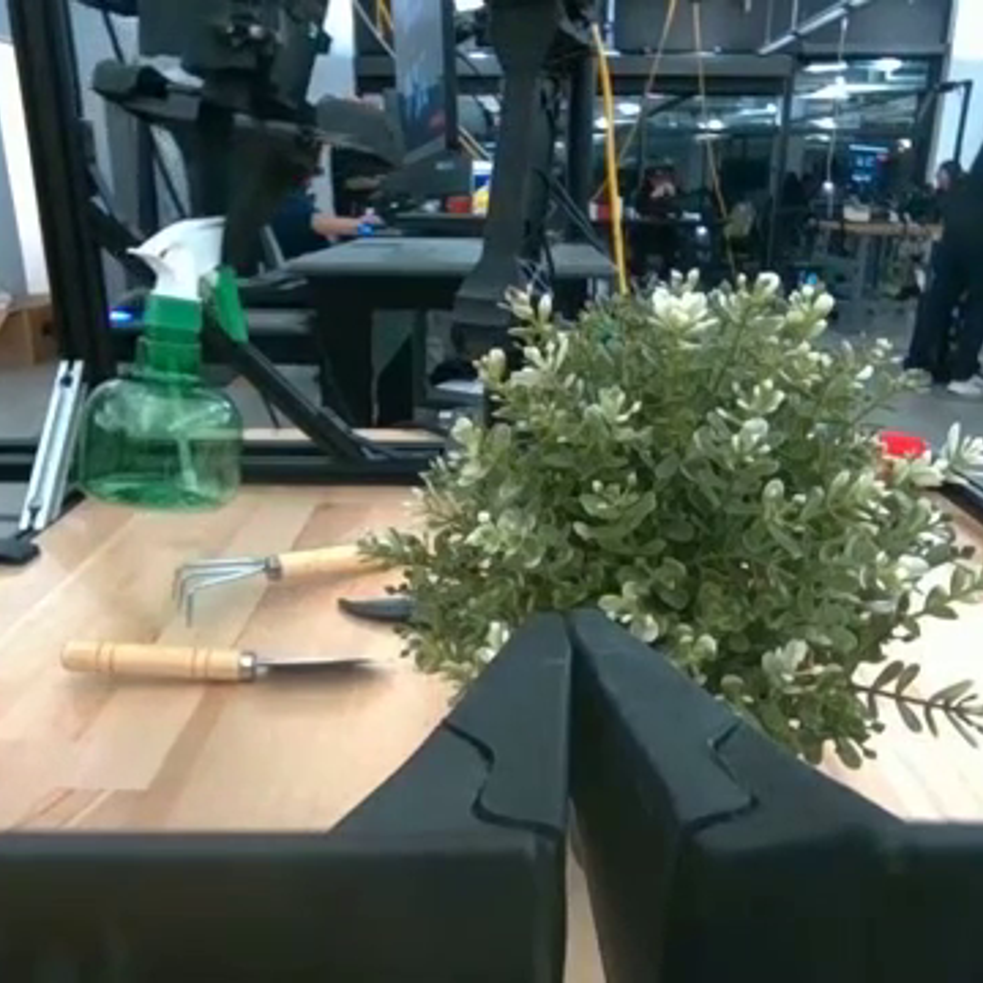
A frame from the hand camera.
**Question:** Distance of the spray bottle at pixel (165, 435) from the gripper fingertips (inches)?
**Answer:** 16.1 inches

**Question:** Left of the end effector or right of it, where's the plant?
**Answer:** right

**Question:** Ignoring left-right and up-down, how far ahead of the fingers along the approach axis is the plant (inches)?
**Answer:** 5.3 inches

